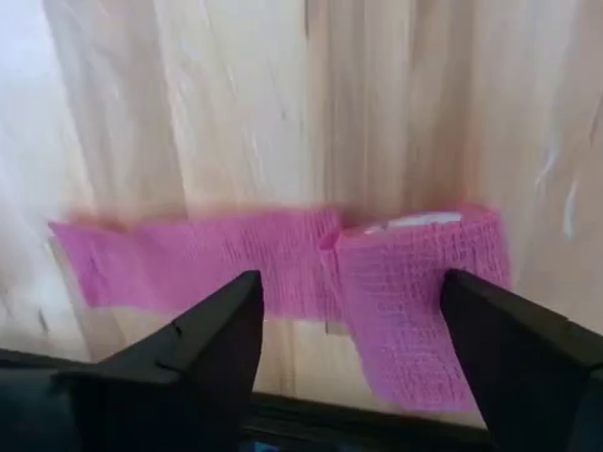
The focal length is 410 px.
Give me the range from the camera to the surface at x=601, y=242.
5.3 inches

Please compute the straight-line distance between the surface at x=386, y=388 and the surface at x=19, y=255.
7.7 inches

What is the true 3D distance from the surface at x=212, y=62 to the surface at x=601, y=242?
5.9 inches

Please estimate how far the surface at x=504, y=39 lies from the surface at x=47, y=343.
10.5 inches

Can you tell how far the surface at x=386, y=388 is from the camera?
5.5 inches

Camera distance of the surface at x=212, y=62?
5.8 inches

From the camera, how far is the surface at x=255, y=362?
3.7 inches

